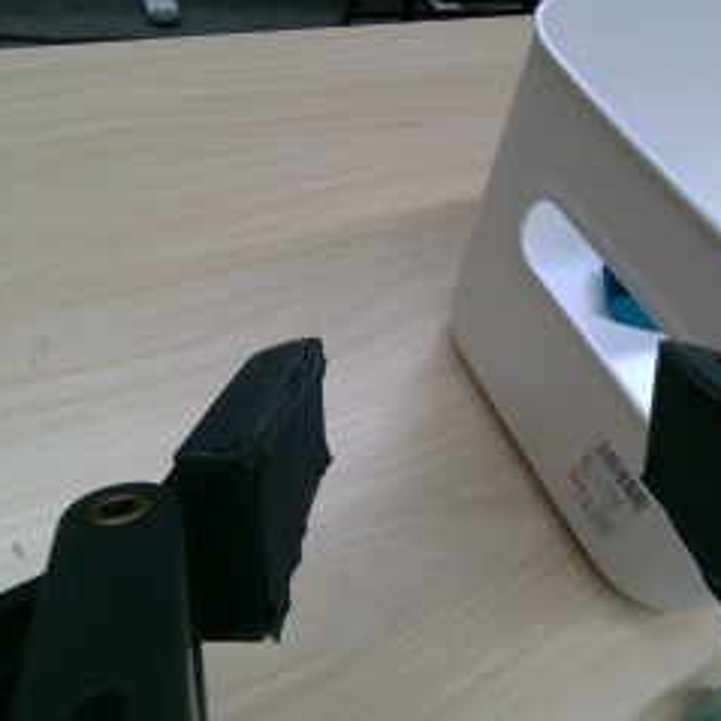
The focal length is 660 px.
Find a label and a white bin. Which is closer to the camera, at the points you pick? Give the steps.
Label: pixel (610, 493), depth ≈ 21.8 cm
White bin: pixel (716, 164), depth ≈ 33.6 cm
Depths: 21.8 < 33.6
Closer to the camera: label
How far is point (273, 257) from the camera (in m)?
0.313
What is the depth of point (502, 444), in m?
0.278
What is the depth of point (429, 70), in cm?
44.1
